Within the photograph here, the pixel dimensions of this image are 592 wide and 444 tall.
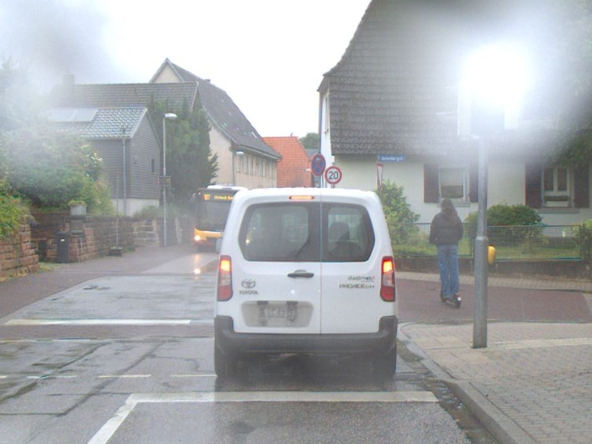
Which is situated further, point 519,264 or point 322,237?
point 519,264

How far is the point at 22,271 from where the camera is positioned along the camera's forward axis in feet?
84.4

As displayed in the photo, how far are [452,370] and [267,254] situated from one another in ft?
6.94

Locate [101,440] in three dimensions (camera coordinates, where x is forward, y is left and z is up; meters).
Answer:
(7.50, 1.34, -1.44)

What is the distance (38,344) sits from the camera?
13524 millimetres

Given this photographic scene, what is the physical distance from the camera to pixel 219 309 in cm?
1010

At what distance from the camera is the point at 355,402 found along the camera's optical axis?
9.09m

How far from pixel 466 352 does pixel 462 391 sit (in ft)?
9.23

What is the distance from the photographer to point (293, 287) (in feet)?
32.6

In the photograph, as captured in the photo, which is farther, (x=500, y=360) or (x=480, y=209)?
(x=480, y=209)

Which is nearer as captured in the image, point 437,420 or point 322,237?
point 437,420

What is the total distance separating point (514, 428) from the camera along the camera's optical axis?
7238mm

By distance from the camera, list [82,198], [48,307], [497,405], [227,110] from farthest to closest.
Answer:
1. [82,198]
2. [48,307]
3. [227,110]
4. [497,405]

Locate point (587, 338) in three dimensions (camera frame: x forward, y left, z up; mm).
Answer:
(12862, -3535, -1340)

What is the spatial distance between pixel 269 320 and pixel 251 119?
180 cm

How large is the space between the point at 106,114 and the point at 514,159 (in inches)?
1048

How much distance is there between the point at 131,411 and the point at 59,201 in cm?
3096

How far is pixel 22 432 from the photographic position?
7.79m

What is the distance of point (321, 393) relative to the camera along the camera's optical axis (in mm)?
9749

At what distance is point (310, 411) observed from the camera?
908 cm

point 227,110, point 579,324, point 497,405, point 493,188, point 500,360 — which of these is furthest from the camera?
point 493,188

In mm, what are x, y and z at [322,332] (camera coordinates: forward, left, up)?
(9962, -249, -982)

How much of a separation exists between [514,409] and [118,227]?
35.6 metres
